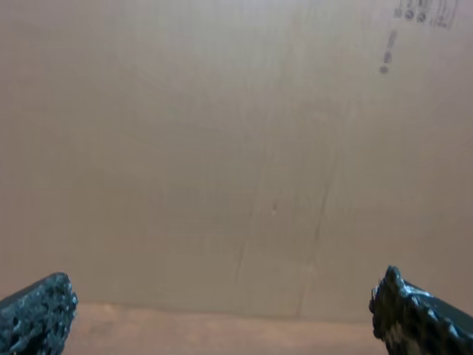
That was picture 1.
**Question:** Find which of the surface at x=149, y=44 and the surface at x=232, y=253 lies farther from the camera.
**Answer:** surface at x=232, y=253

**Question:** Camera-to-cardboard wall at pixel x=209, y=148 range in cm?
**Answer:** 57.9

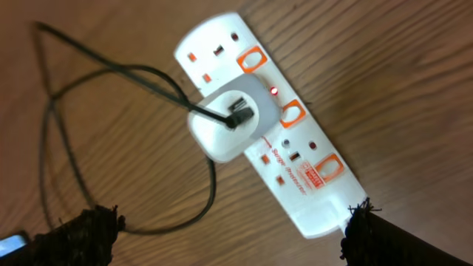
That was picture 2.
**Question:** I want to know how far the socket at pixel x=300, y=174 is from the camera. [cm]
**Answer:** 20.1

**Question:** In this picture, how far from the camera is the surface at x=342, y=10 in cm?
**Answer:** 19.3

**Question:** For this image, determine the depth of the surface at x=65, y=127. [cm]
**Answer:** 29.5

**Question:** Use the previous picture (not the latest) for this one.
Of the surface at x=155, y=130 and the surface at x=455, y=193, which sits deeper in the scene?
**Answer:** surface at x=455, y=193

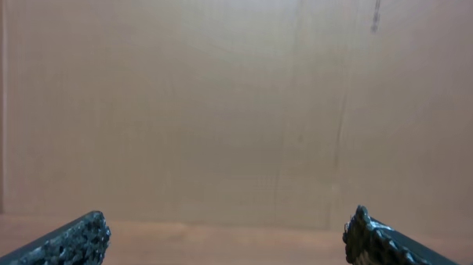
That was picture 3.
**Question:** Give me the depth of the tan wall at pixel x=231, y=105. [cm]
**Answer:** 62.2

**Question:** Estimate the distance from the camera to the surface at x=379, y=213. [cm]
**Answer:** 67.7

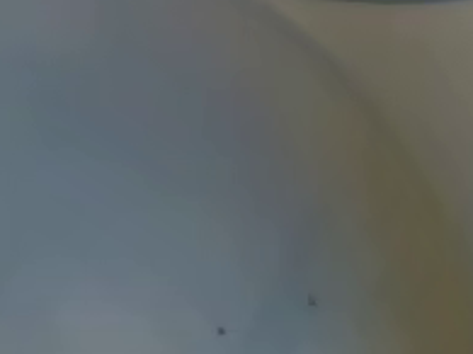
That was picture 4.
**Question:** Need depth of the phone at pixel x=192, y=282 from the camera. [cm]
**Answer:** 7.4

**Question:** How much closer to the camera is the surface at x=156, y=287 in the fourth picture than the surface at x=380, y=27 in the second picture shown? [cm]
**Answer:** 11.4

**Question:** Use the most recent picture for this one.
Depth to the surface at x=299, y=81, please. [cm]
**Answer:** 6.7

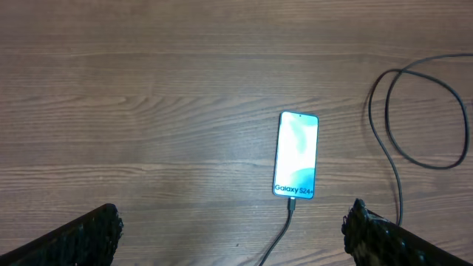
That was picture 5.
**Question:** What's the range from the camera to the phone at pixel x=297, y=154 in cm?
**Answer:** 44.6

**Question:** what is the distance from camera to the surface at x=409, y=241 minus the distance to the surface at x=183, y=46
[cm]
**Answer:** -40.6

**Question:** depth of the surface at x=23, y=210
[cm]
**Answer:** 38.7

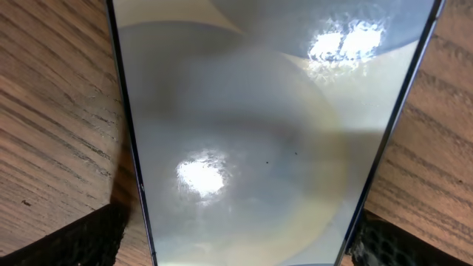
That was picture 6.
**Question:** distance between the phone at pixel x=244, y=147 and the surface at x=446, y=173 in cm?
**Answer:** 7.4

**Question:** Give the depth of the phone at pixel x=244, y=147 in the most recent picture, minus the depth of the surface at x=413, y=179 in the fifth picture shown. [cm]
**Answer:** -39.7

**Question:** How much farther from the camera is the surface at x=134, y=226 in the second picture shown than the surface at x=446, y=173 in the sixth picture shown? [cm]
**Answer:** 21.1

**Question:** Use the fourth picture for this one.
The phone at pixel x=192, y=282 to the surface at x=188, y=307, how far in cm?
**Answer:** 0.3

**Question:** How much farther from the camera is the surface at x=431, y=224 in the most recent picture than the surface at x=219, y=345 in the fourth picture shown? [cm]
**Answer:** 2.0

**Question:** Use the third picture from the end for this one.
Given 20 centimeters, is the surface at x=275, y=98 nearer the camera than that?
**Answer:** yep

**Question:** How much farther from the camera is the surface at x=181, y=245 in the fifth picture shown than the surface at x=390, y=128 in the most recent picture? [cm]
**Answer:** 32.9

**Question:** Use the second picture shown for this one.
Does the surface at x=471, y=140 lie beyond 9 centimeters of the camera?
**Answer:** yep

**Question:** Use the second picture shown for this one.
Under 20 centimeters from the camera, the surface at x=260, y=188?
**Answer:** nope

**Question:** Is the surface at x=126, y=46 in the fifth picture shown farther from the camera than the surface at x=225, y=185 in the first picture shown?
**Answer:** nope

